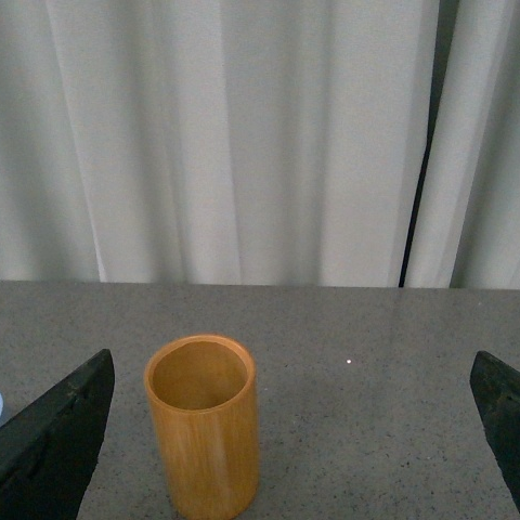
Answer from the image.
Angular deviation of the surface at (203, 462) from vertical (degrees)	1 degree
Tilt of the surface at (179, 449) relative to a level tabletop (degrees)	89 degrees
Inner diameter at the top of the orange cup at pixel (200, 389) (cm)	7.2 cm
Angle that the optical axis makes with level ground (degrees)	29 degrees
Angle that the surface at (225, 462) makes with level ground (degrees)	90 degrees
